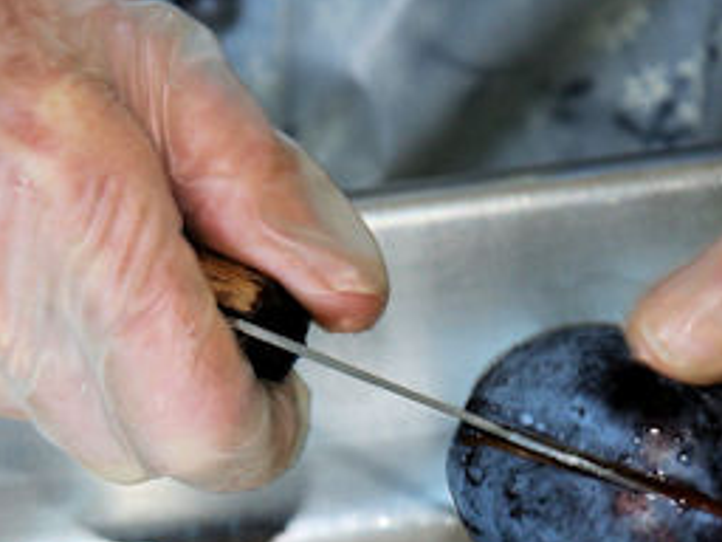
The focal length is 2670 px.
The distance between the lens and the knife is 13.0 inches.
The distance between the lens and the prune is 12.0 inches.
The distance from the camera to the metal knife blade near 458,416 is 12.2 inches.
The picture puts the point at 517,475 at a depth of 12.2 inches.
